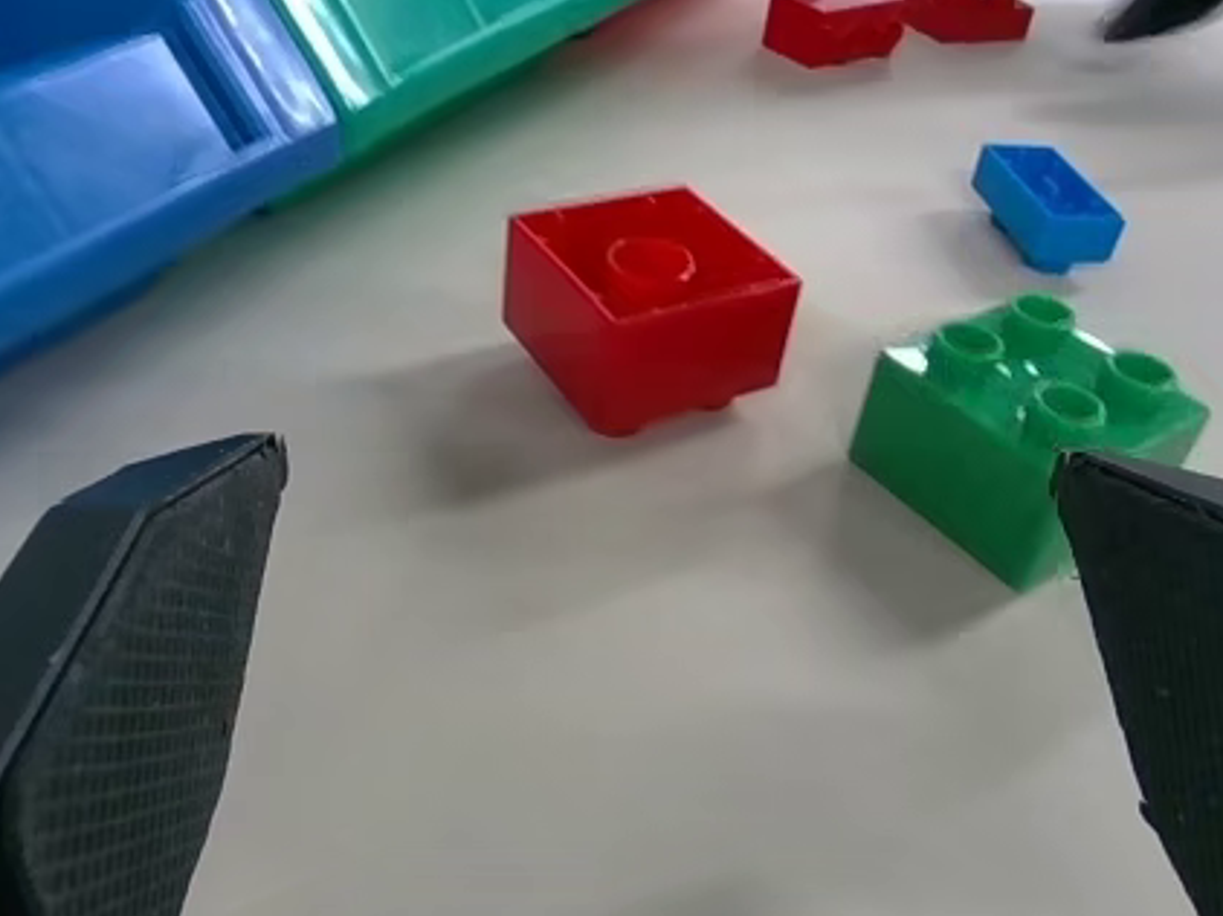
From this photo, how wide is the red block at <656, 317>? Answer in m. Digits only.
0.044

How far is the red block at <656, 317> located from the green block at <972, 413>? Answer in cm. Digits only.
4.4

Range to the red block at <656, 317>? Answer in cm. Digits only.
15.6

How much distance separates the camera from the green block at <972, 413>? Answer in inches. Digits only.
6.0

